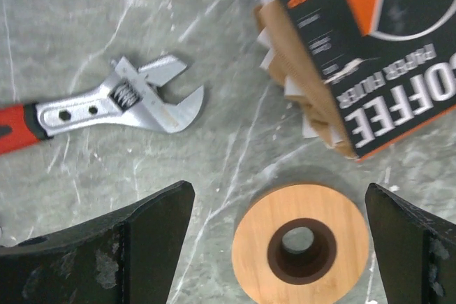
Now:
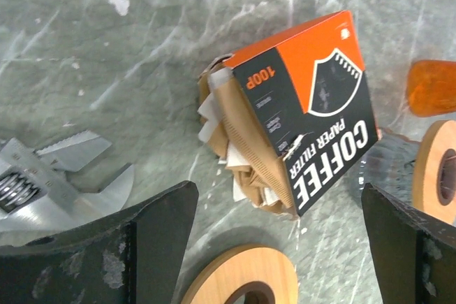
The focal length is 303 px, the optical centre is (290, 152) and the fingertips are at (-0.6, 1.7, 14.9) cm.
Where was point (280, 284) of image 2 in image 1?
[345, 231]
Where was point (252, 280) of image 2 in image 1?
[309, 217]
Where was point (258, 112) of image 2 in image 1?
[301, 32]
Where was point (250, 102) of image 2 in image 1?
[292, 21]
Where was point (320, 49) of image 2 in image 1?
out of view
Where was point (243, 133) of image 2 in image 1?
[289, 56]
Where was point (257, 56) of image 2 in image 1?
out of view
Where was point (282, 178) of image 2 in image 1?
[331, 106]
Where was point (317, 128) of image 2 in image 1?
[385, 54]
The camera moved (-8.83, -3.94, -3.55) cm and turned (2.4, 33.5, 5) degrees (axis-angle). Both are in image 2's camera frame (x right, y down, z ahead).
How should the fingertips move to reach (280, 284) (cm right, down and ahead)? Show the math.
Match in image 1: (345, 231)
Lens distortion: small
With the camera's turn undone = (345, 231) rotated by (-2.4, -33.5, -5) degrees = (168, 253)
Shift in x = 168 - 280 = -112 px
Pixels from centre = 168 - 290 = -122 px
Depth = (focal length · move right - pixels from centre · move ahead) / shift = (303 · (-8.83) - (-122) · (-3.55)) / (-112) = (-2675.49 - 433.1) / (-112) = -3108.59 / (-112) = 27.8 cm
Right of the camera = (x - centre x) · depth / focal length = (280 - 290) · 27.8 / 303 = -0.9 cm
Down from the camera = (y - centre y) · depth / focal length = (284 - 152) · 27.8 / 303 = 12.1 cm
From the fingertips = (right, down, depth) - fingertips = (-0.9, 12.1, 27.8) - (-0.6, 1.7, 14.9) = (-0.3, 10.4, 12.9) cm
Between the fingers? no
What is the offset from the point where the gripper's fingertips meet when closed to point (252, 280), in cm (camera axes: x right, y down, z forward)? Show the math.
Match in image 1: (309, 217)
Lens distortion: small
With the camera's turn undone = (309, 217) rotated by (-2.4, -33.5, -5) degrees = (123, 248)
Shift in x = 123 - 252 = -129 px
Pixels from centre = 123 - 290 = -167 px
Depth = (focal length · move right - pixels from centre · move ahead) / shift = (303 · (-8.83) - (-167) · (-3.55)) / (-129) = (-2675.49 - 592.85) / (-129) = -3268.34 / (-129) = 25.3 cm
Right of the camera = (x - centre x) · depth / focal length = (252 - 290) · 25.3 / 303 = -3.2 cm
Down from the camera = (y - centre y) · depth / focal length = (280 - 152) · 25.3 / 303 = 10.7 cm
From the fingertips = (right, down, depth) - fingertips = (-3.2, 10.7, 25.3) - (-0.6, 1.7, 14.9) = (-2.6, 9.0, 10.4) cm
Between the fingers? no
